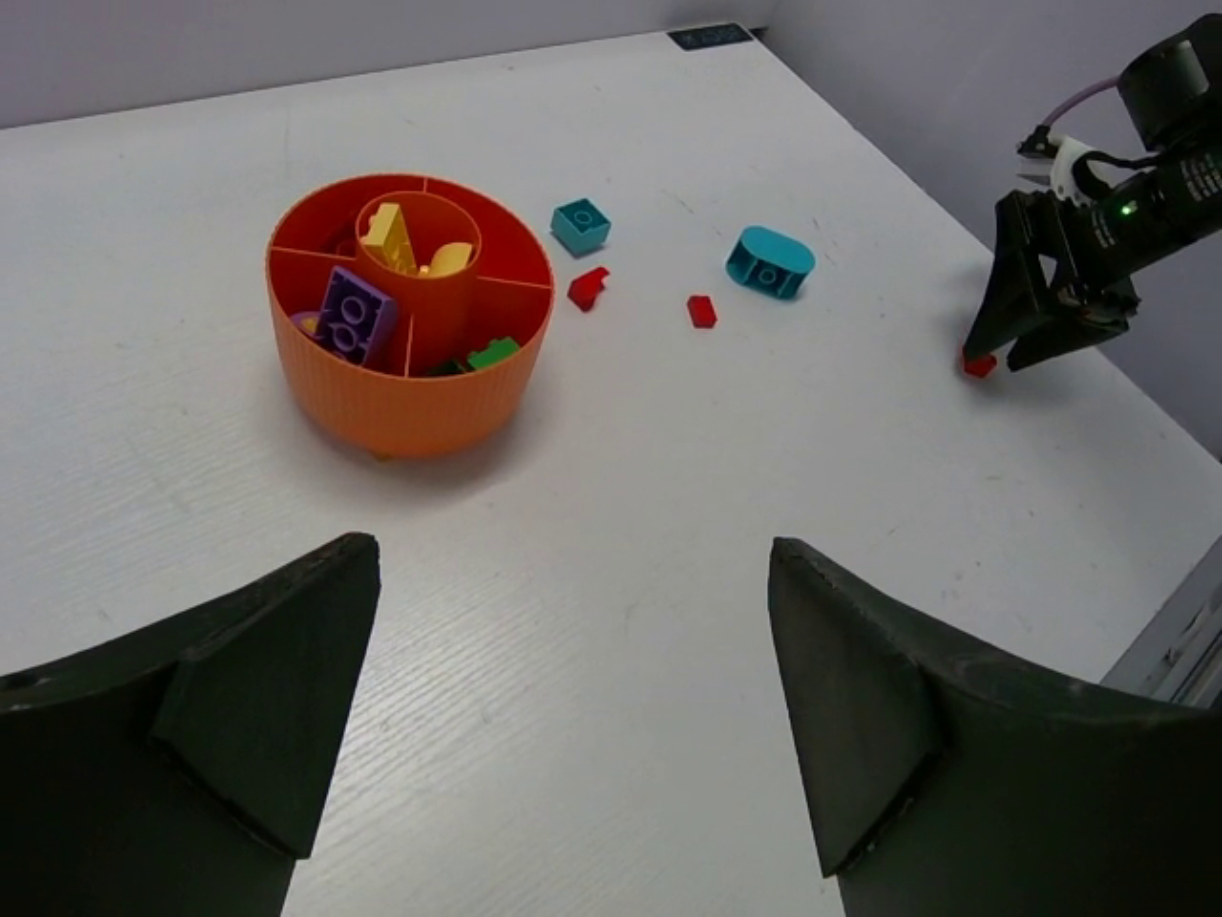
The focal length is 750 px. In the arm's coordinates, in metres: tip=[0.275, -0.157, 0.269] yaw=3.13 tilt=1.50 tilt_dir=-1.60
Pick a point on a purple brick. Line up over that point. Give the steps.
Purple brick: at (358, 316)
Spot straight below the gripper: (445, 800)
Gap right in the picture ≈ -0.077 m
Gap up in the picture ≈ 0.200 m
Picture right, in the arm's axes = (cos(yaw), sin(yaw)) = (cos(3.13), sin(3.13)) = (-1.000, 0.012)
Picture up, in the arm's axes = (-sin(yaw), cos(yaw)) = (-0.012, -1.000)
Move = gap right · picture right + gap up · picture up = -0.077 · (-1.000, 0.012) + 0.200 · (-0.012, -1.000) = (0.075, -0.201) m
New position = tip + move = (0.275, -0.157) + (0.075, -0.201) = (0.350, -0.358) m
Distance to move = √(0.075² + (-0.201)²) = 0.215 m
Lined up before the move (within 0.02 m)? 0.215 ≥ 0.02, so no
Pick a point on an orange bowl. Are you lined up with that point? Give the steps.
Orange bowl: at (388, 409)
Spot straight below the gripper: (445, 800)
Gap right in the picture ≈ -0.056 m
Gap up in the picture ≈ 0.165 m
Picture right, in the arm's axes = (cos(yaw), sin(yaw)) = (cos(3.13), sin(3.13)) = (-1.000, 0.012)
Picture up, in the arm's axes = (-sin(yaw), cos(yaw)) = (-0.012, -1.000)
Move = gap right · picture right + gap up · picture up = -0.056 · (-1.000, 0.012) + 0.165 · (-0.012, -1.000) = (0.054, -0.166) m
New position = tip + move = (0.275, -0.157) + (0.054, -0.166) = (0.329, -0.323) m
Distance to move = √(0.054² + (-0.166)²) = 0.175 m
Lined up (within 0.02 m)? 0.175 ≥ 0.02, so no
